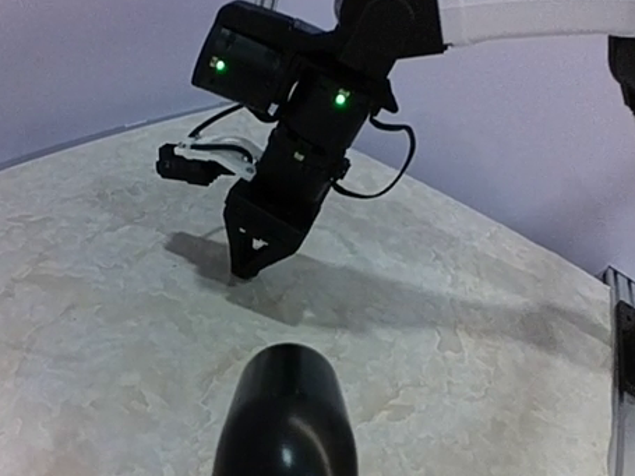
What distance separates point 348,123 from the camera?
12.83 inches

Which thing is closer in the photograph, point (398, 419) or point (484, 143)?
point (398, 419)

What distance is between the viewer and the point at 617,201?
649mm

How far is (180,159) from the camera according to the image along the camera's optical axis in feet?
1.241

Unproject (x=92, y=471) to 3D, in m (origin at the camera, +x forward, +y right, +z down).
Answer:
(0.238, -0.133, 0.139)

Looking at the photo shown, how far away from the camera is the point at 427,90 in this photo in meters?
0.747

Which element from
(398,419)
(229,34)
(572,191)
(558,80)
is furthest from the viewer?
(572,191)

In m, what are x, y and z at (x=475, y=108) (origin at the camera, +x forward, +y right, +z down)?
(0.719, 0.254, -0.208)

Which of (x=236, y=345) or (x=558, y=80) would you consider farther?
(x=558, y=80)

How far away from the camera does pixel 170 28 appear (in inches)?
26.06

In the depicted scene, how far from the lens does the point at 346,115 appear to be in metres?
0.321

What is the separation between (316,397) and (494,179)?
0.738 meters

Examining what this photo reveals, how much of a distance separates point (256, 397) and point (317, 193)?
291 mm

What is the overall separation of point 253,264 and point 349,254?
13.3 cm

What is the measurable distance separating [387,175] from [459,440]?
0.462 metres

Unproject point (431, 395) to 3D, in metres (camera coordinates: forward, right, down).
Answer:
(0.369, 0.096, 0.128)

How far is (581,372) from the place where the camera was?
0.446 m

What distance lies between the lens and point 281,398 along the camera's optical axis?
73 millimetres

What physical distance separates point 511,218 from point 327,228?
1.226 ft

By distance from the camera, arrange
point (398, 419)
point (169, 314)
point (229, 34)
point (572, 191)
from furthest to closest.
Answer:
point (572, 191) > point (169, 314) > point (398, 419) > point (229, 34)

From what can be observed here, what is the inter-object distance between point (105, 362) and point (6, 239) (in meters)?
0.182

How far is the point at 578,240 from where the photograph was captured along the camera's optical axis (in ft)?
2.306

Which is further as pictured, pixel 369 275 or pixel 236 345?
pixel 369 275
